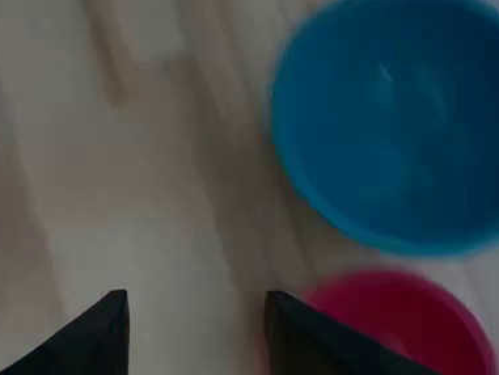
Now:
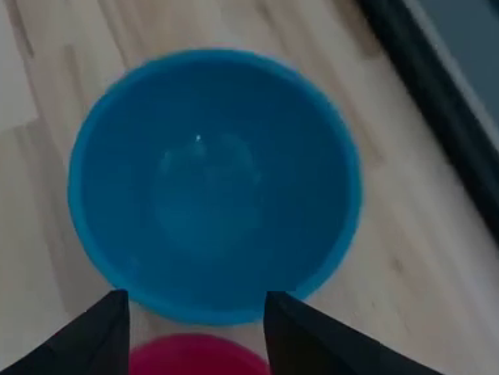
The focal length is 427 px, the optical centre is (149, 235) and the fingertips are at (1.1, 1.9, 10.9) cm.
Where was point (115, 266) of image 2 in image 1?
[316, 188]
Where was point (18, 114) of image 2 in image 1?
[167, 42]
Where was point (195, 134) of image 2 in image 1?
[382, 64]
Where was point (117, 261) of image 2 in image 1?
[318, 184]
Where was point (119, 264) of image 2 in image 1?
[320, 187]
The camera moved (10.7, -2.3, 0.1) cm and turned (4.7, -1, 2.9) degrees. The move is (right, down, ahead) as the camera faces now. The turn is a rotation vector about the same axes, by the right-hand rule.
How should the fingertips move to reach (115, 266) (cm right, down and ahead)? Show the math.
Match in image 1: (316, 188)
Lens distortion: small
Without the rotation = (316, 188) rotated by (-4.7, 1, -2.9) degrees = (322, 214)
Parallax in x = 322 - 115 = 207 px
Pixels from centre = 322 - 149 = 173 px
Depth = (focal length * move right - pixels from centre * move ahead) / parallax = (427 * 10.7 - 173 * 0.1) / 207 = (4568.9 - 17.3) / 207 = 4551.6 / 207 = 22.0 cm
Right of the camera = (x - centre x) * depth / focal length = (115 - 149) * 22.0 / 427 = -1.8 cm
Down from the camera = (y - centre y) * depth / focal length = (266 - 235) * 22.0 / 427 = 1.6 cm
Offset = (right, down, depth) - fingertips = (-1.8, 1.6, 22.0) - (1.1, 1.9, 10.9) = (-2.9, -0.3, 11.1) cm
Between the fingers? no
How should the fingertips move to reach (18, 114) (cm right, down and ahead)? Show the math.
Match in image 1: (167, 42)
Lens distortion: small
Without the rotation = (167, 42) rotated by (-4.7, 1, -2.9) degrees = (165, 82)
Parallax in x = 165 - 18 = 147 px
Pixels from centre = 165 - 149 = 16 px
Depth = (focal length * move right - pixels from centre * move ahead) / parallax = (427 * 10.7 - 16 * 0.1) / 147 = (4568.9 - 1.6) / 147 = 4567.3 / 147 = 31.1 cm
Right of the camera = (x - centre x) * depth / focal length = (18 - 149) * 31.1 / 427 = -9.5 cm
Down from the camera = (y - centre y) * depth / focal length = (114 - 235) * 31.1 / 427 = -8.8 cm
Offset = (right, down, depth) - fingertips = (-9.5, -8.8, 31.1) - (1.1, 1.9, 10.9) = (-10.6, -10.7, 20.2) cm
Between the fingers? no
